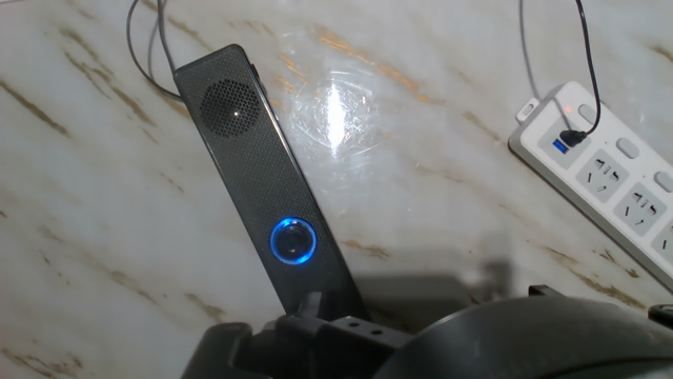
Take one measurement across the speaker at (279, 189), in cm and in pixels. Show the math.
True size ≈ 5.8 cm
Opposite edges: (237, 210), (304, 178)
Size in pixels = √((304 - 237)² + (210 - 178)²) = 74 px
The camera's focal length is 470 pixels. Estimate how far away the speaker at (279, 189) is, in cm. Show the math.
Distance = focal length · true size / size in pixels = 470 · 5.8 / 74 = 36.8 cm
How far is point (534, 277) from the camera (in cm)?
42.8
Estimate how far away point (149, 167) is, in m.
0.43
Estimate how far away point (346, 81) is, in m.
0.43
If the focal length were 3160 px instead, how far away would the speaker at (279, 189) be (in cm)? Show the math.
Distance = focal length · true size / size in pixels = 3160 · 5.8 / 74 = 247.7 cm
